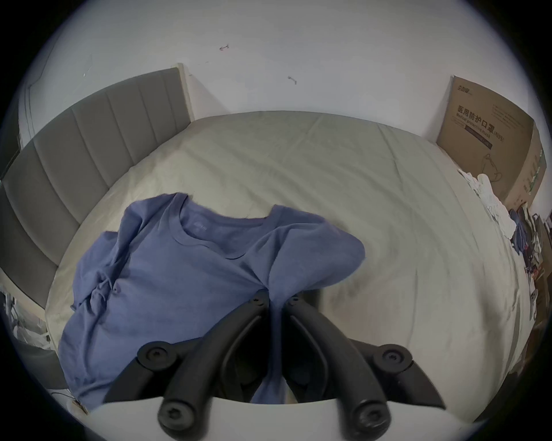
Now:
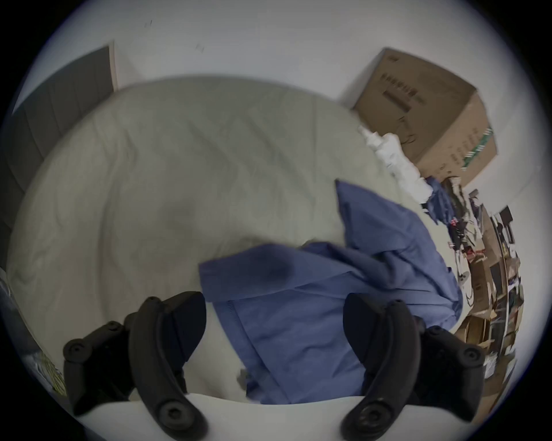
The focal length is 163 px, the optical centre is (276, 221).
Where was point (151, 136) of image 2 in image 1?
[342, 195]
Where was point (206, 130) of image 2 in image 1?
[397, 194]
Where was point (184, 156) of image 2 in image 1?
[407, 230]
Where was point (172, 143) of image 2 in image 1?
[381, 211]
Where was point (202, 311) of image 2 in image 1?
on the gripper
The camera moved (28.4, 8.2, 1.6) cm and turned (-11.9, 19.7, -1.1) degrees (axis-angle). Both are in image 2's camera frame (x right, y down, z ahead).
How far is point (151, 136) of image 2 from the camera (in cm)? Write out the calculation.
In image 1: (342, 195)
Lens distortion: too large to triangulate
Depth ~ 24.7 cm
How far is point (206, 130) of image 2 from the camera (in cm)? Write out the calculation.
In image 1: (397, 194)
Lens distortion: too large to triangulate
Depth ~ 28.8 cm
